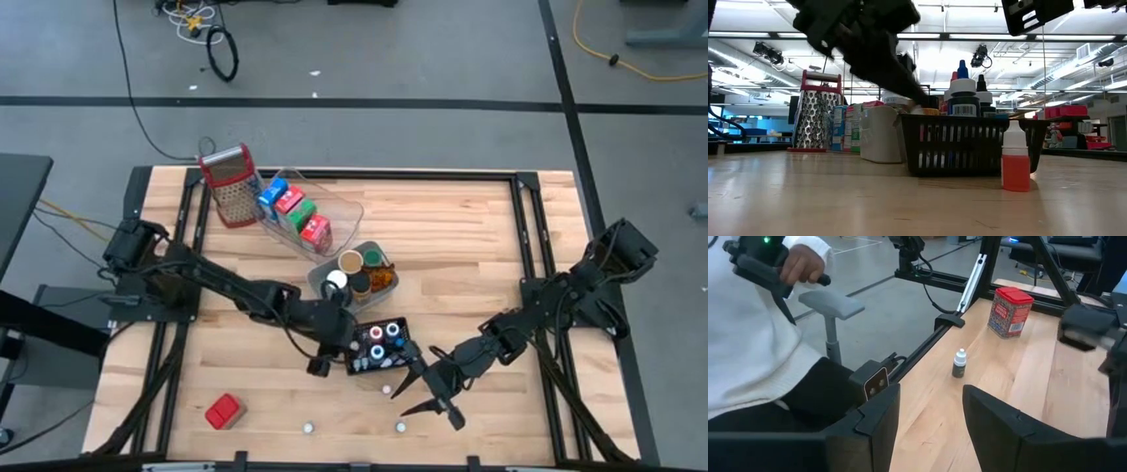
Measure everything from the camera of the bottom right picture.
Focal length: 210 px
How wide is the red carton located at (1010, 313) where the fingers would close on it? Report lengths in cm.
About 7 cm, judging by the image.

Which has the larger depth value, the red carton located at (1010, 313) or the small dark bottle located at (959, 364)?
The red carton is more distant.

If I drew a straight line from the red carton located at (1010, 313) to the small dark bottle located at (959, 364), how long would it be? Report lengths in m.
Looks like 0.16 m.

